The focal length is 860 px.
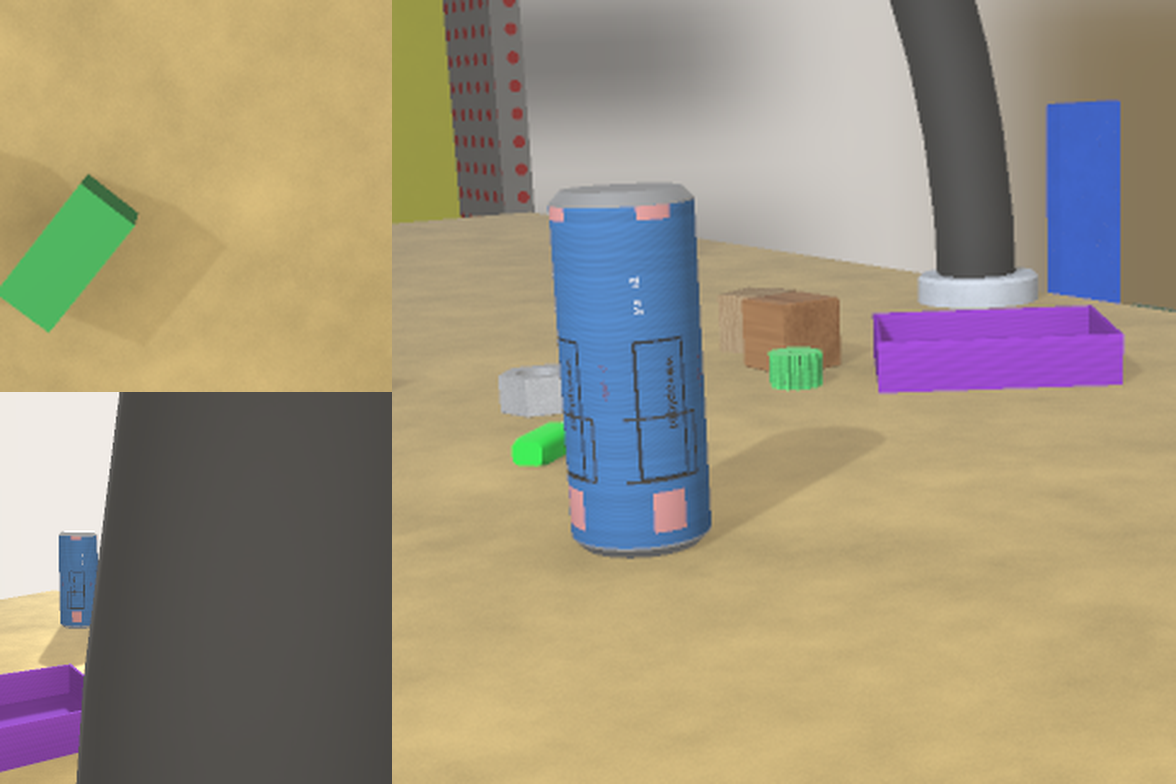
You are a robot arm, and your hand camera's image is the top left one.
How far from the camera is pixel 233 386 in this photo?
16.12 inches

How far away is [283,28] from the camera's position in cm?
38.5

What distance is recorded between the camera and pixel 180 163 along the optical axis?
15.46 inches

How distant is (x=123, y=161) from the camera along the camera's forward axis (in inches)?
15.43

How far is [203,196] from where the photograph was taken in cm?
39.5
